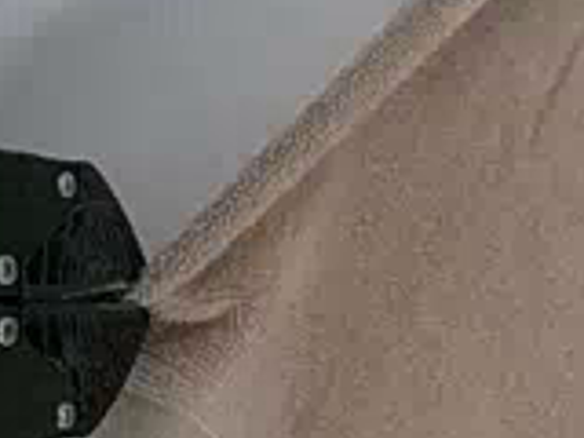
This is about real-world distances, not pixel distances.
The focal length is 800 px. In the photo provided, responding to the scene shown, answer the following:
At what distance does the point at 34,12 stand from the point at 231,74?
68 mm

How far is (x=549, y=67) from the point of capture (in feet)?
1.176

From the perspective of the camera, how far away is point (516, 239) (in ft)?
1.121

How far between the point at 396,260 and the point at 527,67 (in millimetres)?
113

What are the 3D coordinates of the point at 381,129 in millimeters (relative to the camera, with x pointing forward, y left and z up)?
(316, -36, 35)

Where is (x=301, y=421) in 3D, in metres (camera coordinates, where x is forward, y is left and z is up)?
(0.293, -0.004, -0.076)

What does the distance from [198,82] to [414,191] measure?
9.2 centimetres

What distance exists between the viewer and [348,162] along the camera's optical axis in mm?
310

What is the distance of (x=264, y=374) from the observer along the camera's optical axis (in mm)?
286

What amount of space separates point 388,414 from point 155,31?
16.7cm

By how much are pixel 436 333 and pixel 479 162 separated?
7.6 centimetres

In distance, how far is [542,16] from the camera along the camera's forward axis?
0.361m

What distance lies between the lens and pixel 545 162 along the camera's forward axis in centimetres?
35.3

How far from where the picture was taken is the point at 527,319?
0.344 metres

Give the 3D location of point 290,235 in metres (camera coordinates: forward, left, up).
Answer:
(0.295, 0.000, -0.006)

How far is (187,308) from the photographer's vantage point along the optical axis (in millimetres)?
264

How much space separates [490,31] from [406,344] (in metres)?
0.142

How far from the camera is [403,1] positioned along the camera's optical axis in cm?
33.8
